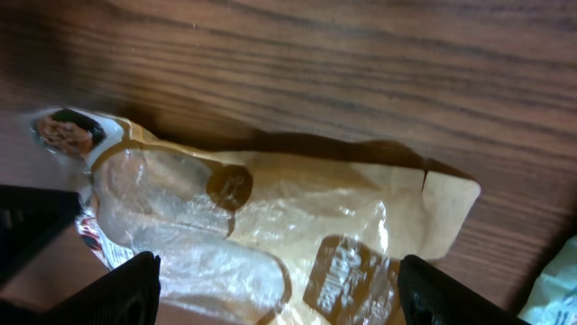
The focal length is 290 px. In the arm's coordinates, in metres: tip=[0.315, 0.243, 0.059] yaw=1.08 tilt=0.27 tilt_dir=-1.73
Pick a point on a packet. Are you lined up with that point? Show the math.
Packet: pixel (279, 230)
Where the gripper would land: (315, 178)
Error right in the image: about -0.017 m
Error up in the image: about -0.034 m
Image right, in the arm's axes = (cos(yaw), sin(yaw)) = (cos(1.08), sin(1.08)) = (0.471, 0.882)
Image up, in the arm's axes = (-sin(yaw), cos(yaw)) = (-0.882, 0.471)
Move = error right * image right + error up * image up = -0.017 * (0.471, 0.882) + (-0.034) * (-0.882, 0.471) = (0.022, -0.031) m
Goal = tip + move = (0.315, 0.243) + (0.022, -0.031) = (0.337, 0.212) m
Length of the move = sqrt(0.022^2 + (-0.031)^2) = 0.038 m
Lined up (within 0.02 m)? 0.038 >= 0.02, so no
